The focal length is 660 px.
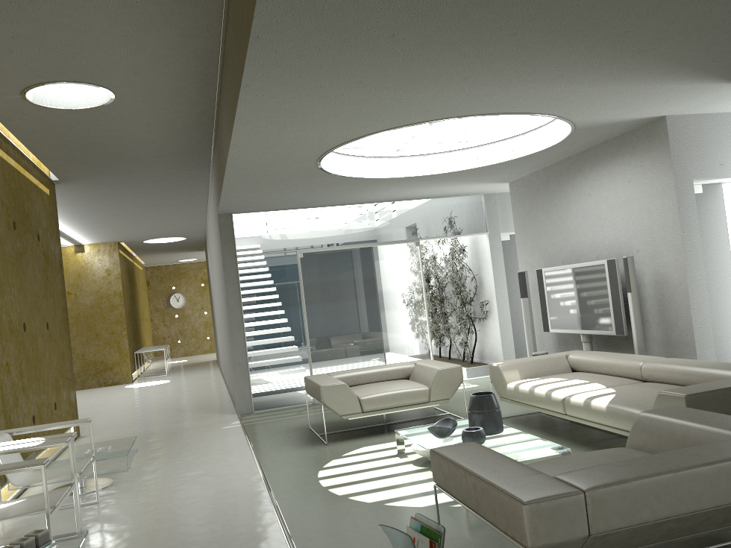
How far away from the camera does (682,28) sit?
12.6ft

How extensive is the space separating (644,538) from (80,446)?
513 cm

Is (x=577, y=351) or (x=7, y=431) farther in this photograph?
(x=577, y=351)

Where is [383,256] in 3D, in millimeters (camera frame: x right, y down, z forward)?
(249, -254, 9399)

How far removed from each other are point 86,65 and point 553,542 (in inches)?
176

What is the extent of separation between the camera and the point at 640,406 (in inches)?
176

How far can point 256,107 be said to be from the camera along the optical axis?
4396 millimetres

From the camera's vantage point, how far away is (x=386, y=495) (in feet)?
14.9

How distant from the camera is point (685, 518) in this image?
254cm

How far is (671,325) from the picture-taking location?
246 inches

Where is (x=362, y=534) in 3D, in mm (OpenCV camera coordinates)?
(-20, 1514, 3837)

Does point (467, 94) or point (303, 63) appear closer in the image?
point (303, 63)

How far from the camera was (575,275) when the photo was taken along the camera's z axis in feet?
24.0

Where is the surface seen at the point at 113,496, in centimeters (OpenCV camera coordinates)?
(-203, 180, 530)

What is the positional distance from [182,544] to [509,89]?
3683mm

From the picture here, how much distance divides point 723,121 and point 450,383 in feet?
11.7

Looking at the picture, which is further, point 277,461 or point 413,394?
point 413,394

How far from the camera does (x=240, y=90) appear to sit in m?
4.02

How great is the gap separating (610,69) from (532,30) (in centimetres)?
114

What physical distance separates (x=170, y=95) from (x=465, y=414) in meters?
4.31

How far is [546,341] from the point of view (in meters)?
8.53

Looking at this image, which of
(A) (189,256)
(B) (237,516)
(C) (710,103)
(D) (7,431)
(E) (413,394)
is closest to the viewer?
(B) (237,516)

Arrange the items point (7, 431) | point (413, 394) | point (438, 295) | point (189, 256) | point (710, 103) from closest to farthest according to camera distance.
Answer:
point (7, 431)
point (710, 103)
point (413, 394)
point (438, 295)
point (189, 256)
